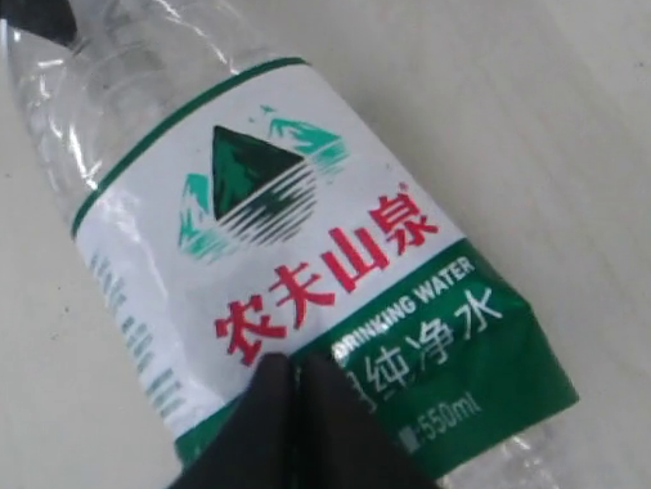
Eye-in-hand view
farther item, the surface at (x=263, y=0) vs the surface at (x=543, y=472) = the surface at (x=263, y=0)
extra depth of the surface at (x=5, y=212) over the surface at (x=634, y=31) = 62 millimetres
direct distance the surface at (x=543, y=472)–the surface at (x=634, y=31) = 91 millimetres
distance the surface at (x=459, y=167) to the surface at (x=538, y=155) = 16 millimetres
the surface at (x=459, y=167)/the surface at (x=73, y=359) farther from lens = the surface at (x=73, y=359)
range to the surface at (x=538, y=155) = 135 millimetres
